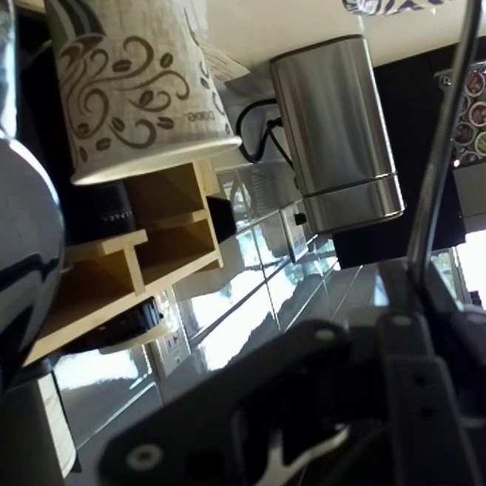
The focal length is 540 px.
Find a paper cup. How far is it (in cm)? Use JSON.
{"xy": [145, 116], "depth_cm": 24.7}
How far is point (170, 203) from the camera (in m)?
0.45
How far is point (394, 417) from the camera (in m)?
0.09
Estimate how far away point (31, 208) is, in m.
0.14
